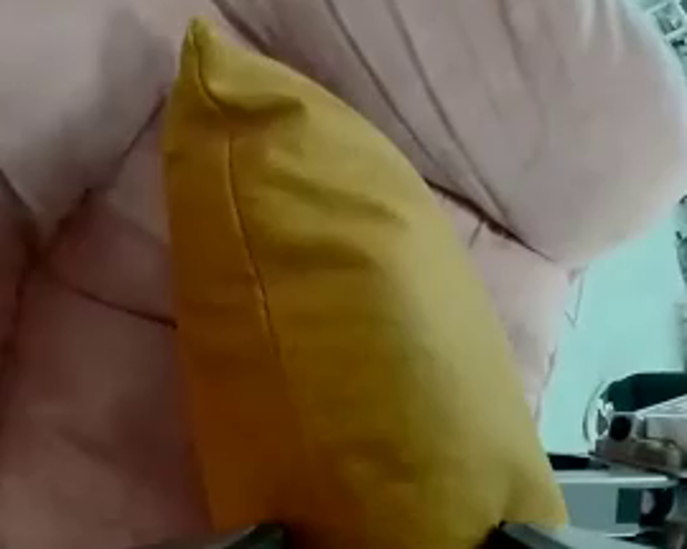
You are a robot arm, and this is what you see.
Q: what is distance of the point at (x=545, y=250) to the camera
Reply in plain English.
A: The depth of the point at (x=545, y=250) is 30.2 centimeters.
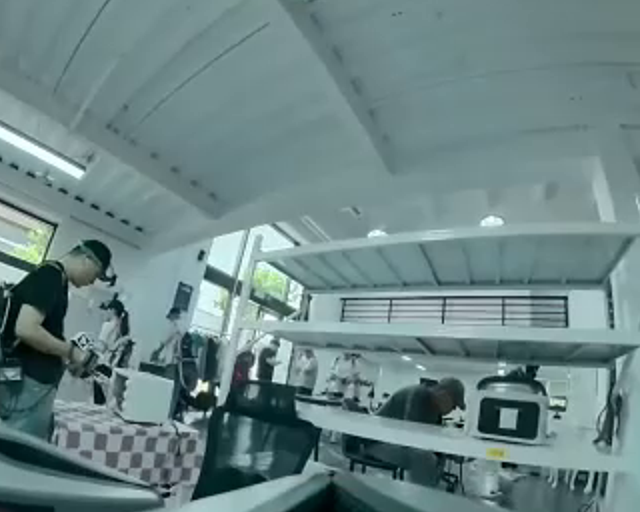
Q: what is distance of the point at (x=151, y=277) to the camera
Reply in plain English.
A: The depth of the point at (x=151, y=277) is 426.8 centimeters.
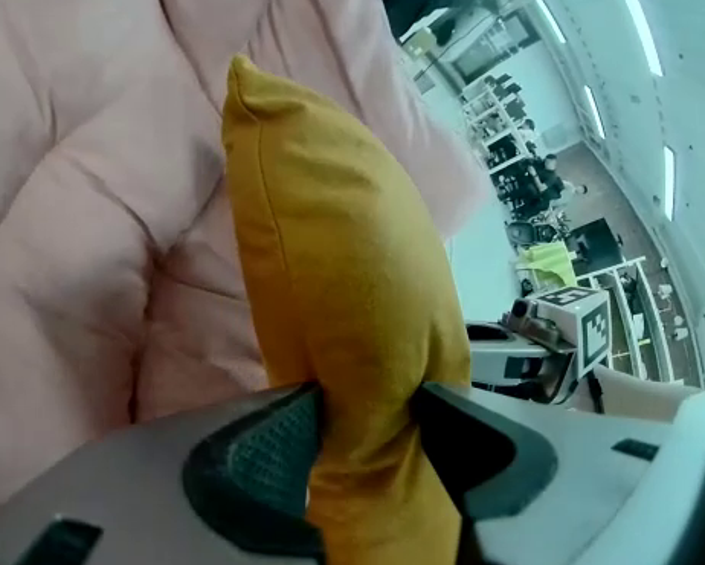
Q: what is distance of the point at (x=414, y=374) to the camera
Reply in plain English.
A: The depth of the point at (x=414, y=374) is 9.6 centimeters.
